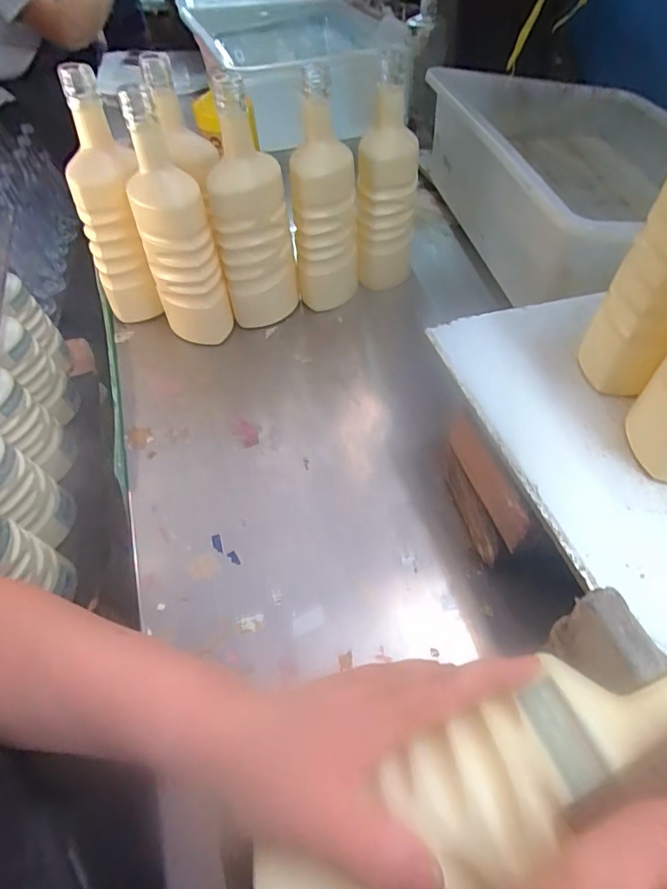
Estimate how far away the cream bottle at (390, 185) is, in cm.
61.1
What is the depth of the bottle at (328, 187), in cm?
58.1
